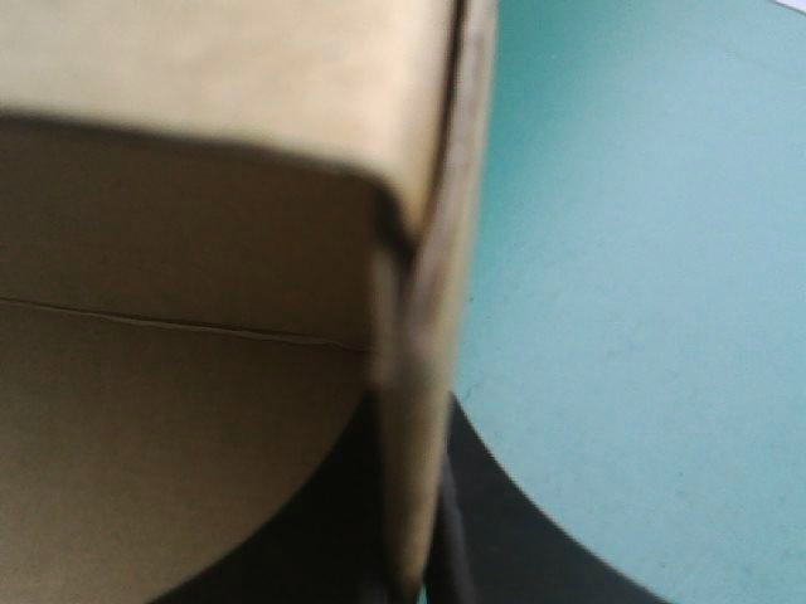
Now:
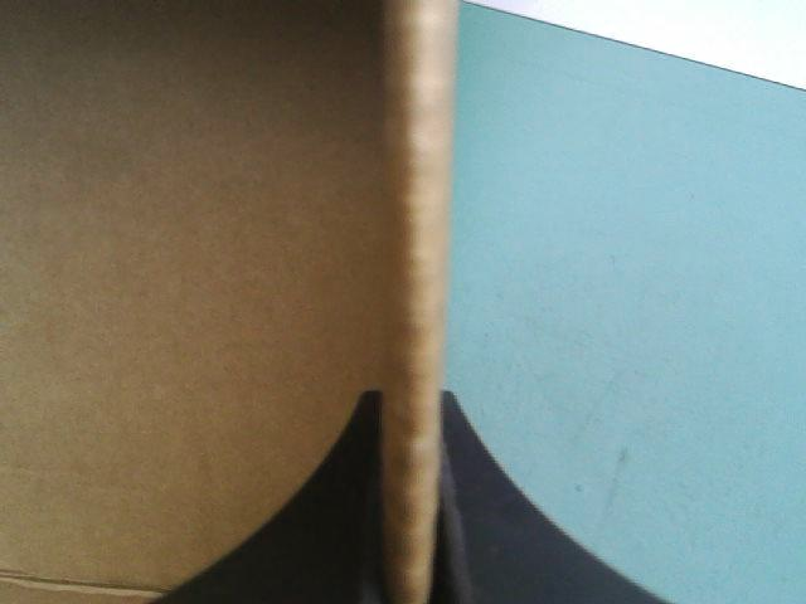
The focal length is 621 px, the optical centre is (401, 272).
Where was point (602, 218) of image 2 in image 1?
out of view
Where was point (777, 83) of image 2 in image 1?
out of view
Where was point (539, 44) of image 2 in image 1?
[757, 26]
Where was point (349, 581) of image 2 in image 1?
on the gripper
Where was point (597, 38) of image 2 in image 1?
out of view
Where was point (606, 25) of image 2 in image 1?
out of view
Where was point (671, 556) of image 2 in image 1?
out of view
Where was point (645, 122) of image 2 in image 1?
out of view
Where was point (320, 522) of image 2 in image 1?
on the gripper
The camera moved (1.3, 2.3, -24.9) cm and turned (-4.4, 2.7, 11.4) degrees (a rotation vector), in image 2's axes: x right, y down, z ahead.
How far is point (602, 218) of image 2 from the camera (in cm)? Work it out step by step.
Match in image 1: out of view, so can't triangulate
Estimated depth ~ 49.6 cm
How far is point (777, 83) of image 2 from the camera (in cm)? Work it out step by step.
Match in image 1: out of view, so can't triangulate
Estimated depth ~ 54.4 cm
